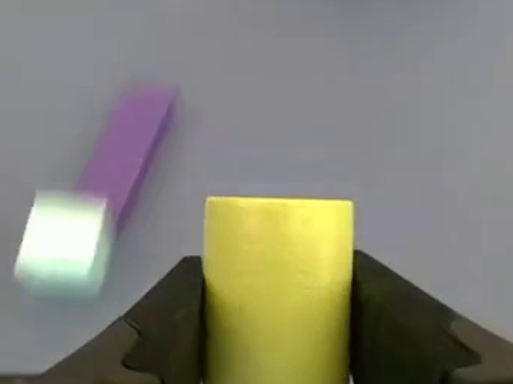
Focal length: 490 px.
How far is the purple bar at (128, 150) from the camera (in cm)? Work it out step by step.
True size ≈ 2.7 cm
Edge pixels: (100, 138), (151, 161)
Size in pixels = √((151 − 100)² + (161 − 138)²) = 56 px
Depth = focal length × true size / size in pixels = 490 × 2.7 / 56 = 23.6 cm
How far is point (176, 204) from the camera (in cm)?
24.3
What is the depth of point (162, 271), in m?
0.228
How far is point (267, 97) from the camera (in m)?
0.274
